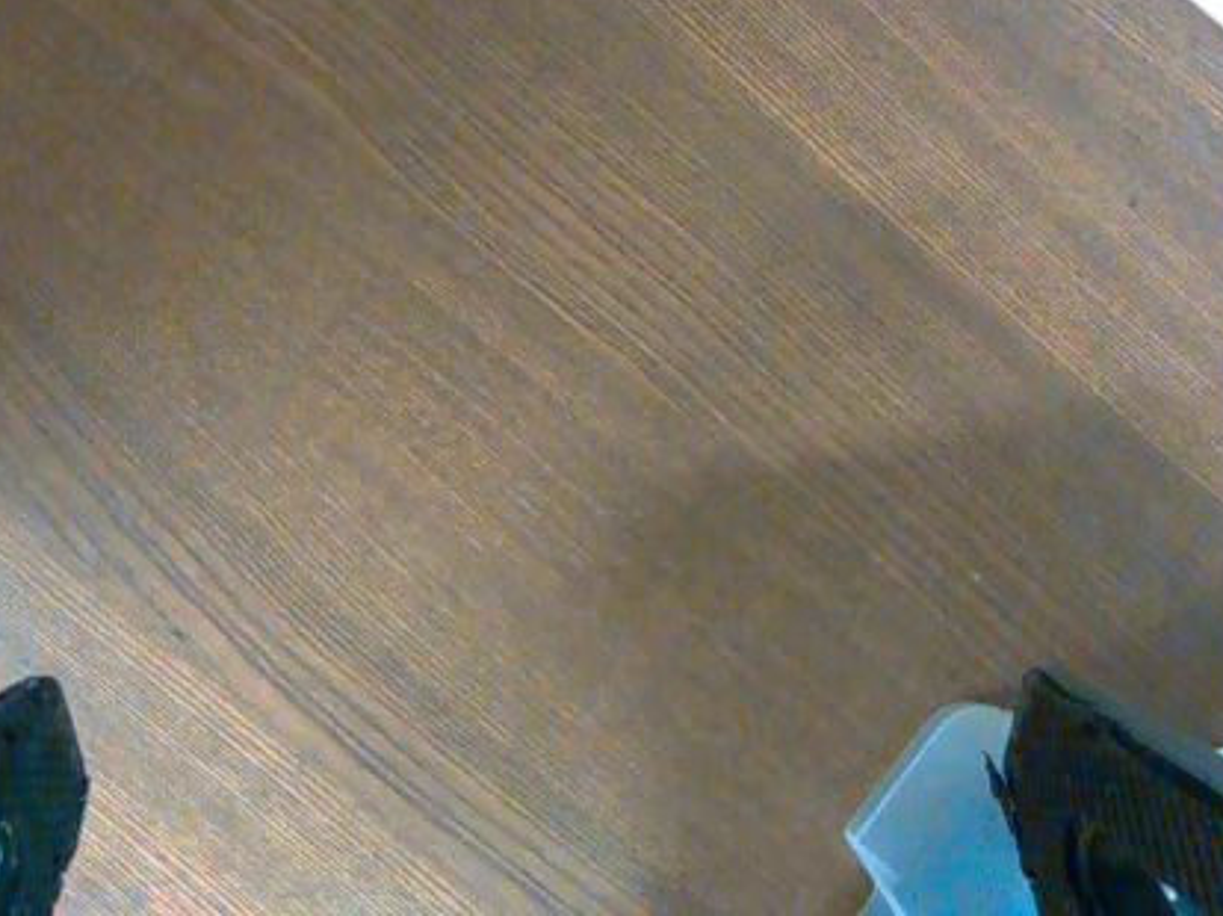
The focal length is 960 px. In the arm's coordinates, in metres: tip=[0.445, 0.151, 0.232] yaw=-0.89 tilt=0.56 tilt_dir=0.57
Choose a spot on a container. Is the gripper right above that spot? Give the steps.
Container: pixel (929, 822)
Where the gripper would land: (498, 549)
Error right in the image ≈ 0.152 m
Error up in the image ≈ -0.094 m
Image right, in the arm's axes = (cos(yaw), sin(yaw)) = (cos(-0.89), sin(-0.89)) = (0.629, -0.777)
Image up, in the arm's axes = (-sin(yaw), cos(yaw)) = (0.777, 0.629)
Move = error right * image right + error up * image up = 0.152 * (0.629, -0.777) + (-0.094) * (0.777, 0.629) = (0.023, -0.177) m
Target = tip + move = (0.445, 0.151) + (0.023, -0.177) = (0.468, -0.026) m
Distance to move = sqrt(0.023^2 + (-0.177)^2) = 0.178 m
Lined up (within 0.02 m)? 0.178 >= 0.02, so no
